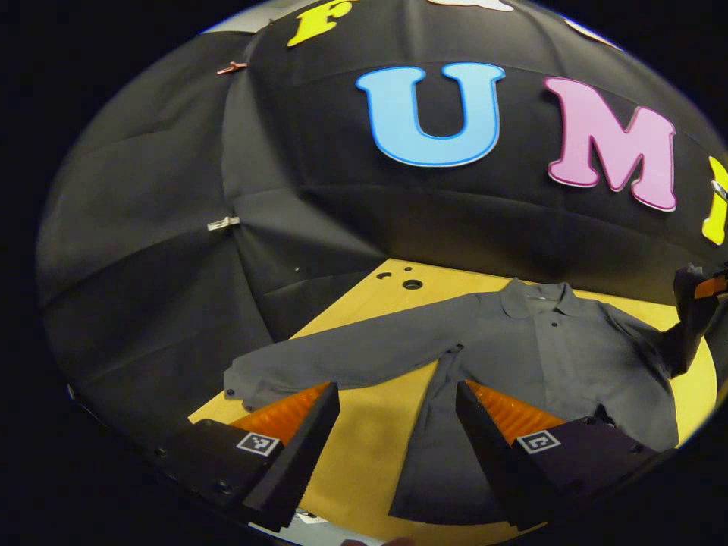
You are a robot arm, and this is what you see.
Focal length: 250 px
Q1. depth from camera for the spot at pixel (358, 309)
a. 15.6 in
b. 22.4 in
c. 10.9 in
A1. b.

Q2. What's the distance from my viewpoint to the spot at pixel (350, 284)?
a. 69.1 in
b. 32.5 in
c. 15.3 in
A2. b.

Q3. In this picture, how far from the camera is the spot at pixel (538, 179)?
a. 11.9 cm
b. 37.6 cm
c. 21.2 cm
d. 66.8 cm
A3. b.

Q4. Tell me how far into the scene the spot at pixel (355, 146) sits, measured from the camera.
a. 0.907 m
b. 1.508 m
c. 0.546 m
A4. c.

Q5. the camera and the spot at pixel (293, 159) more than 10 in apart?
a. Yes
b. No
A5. a.

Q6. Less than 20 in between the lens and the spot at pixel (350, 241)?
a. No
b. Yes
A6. a.

